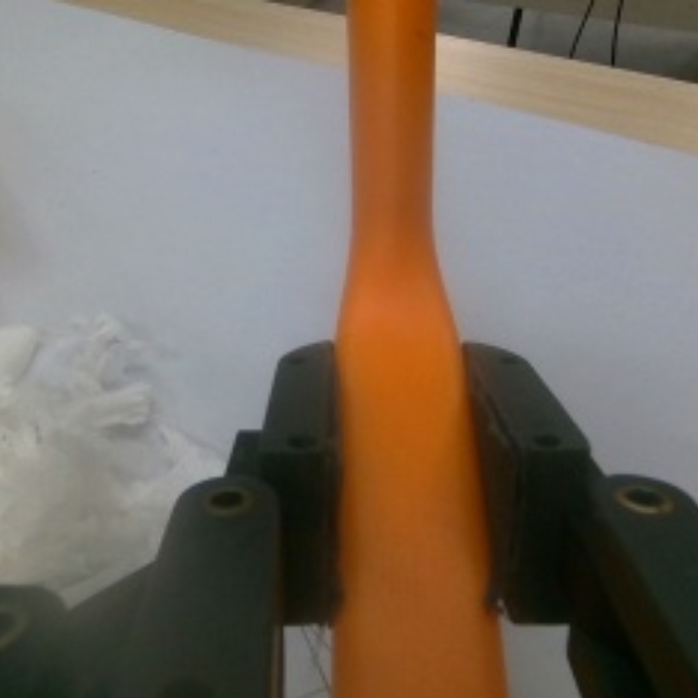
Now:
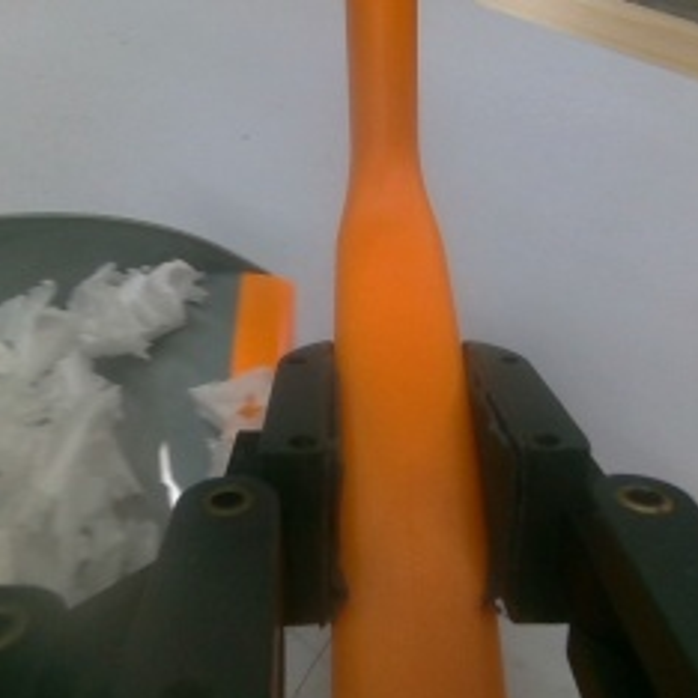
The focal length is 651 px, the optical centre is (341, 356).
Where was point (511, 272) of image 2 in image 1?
[276, 280]
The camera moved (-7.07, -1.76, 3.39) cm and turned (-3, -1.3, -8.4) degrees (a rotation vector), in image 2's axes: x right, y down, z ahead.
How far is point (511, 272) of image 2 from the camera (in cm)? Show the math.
Same point in image 1: (276, 280)
Lens distortion: small
With the camera's turn undone = (276, 280) rotated by (3, 1.3, 8.4) degrees = (305, 238)
Parallax in x = 305 − 511 = -206 px
Pixels from centre = 305 − 341 = -36 px
Depth = (focal length × move right − pixels from centre × move ahead) ÷ parallax = (651 × (-7.07) − (-36) × 3.39) ÷ (-206) = (-4602.57 − (-122.04)) ÷ (-206) = -4480.53 ÷ (-206) = 21.8 cm
